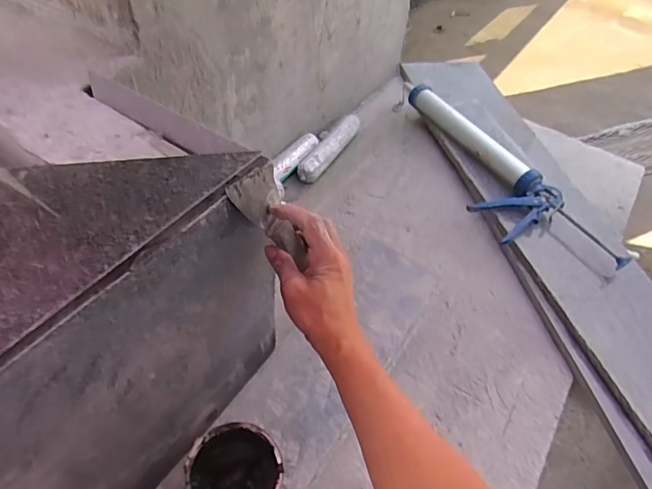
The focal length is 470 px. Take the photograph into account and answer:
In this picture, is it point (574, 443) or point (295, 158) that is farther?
point (574, 443)

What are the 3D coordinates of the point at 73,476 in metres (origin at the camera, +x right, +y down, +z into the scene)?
(-0.248, 0.228, 0.465)

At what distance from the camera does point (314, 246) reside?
481 millimetres

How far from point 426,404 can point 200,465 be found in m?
0.37

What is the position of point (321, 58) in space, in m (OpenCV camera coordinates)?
(-0.010, -0.432, 1.097)

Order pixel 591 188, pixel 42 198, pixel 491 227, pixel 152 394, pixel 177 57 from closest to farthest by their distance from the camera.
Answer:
1. pixel 42 198
2. pixel 152 394
3. pixel 177 57
4. pixel 491 227
5. pixel 591 188

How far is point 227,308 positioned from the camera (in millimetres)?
578

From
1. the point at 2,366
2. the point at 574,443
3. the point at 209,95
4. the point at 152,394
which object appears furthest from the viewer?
the point at 574,443

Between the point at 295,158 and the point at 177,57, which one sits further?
the point at 295,158

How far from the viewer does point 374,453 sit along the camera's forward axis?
416 millimetres

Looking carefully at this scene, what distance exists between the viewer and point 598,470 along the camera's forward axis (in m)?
1.51

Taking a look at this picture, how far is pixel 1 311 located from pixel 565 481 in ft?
5.46

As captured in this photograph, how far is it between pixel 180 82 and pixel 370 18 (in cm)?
65.6

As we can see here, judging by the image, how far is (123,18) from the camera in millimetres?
643

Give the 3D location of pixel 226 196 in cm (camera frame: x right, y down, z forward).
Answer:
(-9.6, -4.6, 45.6)

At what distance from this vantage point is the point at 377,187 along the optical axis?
1.13 meters

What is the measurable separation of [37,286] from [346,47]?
100.5 cm

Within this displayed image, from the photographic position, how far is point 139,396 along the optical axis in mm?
493

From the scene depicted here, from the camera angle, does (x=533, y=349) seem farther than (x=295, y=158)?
No

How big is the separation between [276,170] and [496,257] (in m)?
0.52

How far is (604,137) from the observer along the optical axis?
2245 mm

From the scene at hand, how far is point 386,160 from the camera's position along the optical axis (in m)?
1.22

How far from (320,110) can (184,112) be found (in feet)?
1.61
